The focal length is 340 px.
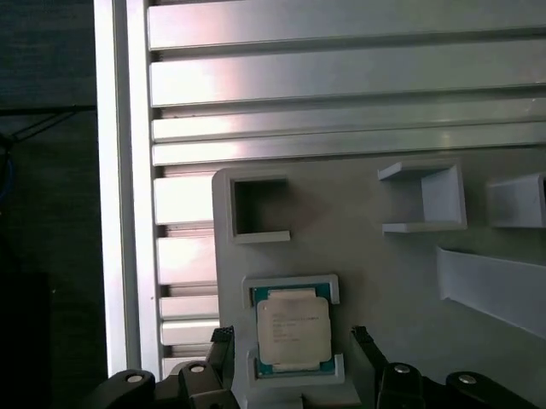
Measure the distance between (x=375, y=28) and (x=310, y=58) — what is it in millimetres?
49

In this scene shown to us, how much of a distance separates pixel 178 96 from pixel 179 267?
0.115 meters

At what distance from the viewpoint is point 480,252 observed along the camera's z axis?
8.49 inches

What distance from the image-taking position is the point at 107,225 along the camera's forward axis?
22.7 cm

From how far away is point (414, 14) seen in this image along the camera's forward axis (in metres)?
0.227

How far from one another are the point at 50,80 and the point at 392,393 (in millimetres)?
1364

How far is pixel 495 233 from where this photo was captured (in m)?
0.216

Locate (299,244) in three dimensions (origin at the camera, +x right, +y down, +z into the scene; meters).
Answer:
(0.018, 0.024, 0.218)

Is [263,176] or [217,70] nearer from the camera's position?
[263,176]

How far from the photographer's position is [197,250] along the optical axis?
0.225 meters

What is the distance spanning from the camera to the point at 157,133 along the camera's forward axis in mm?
229

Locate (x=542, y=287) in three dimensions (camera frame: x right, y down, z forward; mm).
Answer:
(107, 31, 132)

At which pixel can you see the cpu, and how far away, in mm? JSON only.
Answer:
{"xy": [293, 331], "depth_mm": 199}

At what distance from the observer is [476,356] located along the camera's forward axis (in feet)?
0.698

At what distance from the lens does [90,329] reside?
1057mm

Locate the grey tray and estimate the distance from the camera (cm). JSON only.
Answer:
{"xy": [384, 281], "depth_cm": 21.5}

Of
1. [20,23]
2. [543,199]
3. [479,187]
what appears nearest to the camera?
[543,199]

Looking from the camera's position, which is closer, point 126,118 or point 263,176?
point 263,176

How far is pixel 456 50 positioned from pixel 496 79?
3.3 cm
